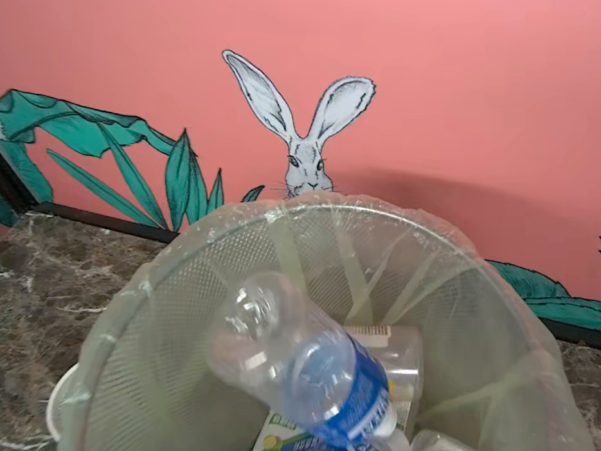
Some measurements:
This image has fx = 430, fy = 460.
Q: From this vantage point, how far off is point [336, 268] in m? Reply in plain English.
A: It's about 0.340 m away.
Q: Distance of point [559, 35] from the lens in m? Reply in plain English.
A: It's 0.341 m away.
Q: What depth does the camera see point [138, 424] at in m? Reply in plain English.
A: Approximately 0.285 m.
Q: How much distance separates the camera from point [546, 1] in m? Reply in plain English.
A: Estimated at 0.329 m.
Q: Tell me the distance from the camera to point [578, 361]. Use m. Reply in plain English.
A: That's 0.495 m.
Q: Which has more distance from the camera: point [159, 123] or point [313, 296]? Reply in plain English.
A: Point [159, 123] lies farther out.
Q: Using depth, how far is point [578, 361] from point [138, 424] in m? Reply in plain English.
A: My estimate is 0.498 m.
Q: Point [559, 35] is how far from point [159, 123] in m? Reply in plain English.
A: It comes to 0.465 m.
